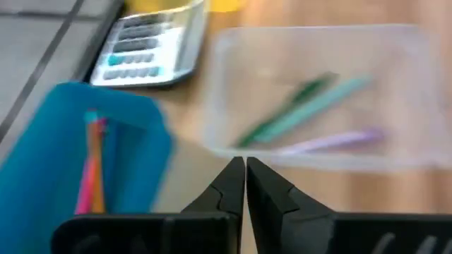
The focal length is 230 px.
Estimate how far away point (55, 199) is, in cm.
22.9
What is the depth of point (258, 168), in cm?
8.9
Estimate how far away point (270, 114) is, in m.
0.253
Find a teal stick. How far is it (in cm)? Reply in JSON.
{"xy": [299, 116], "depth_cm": 24.7}
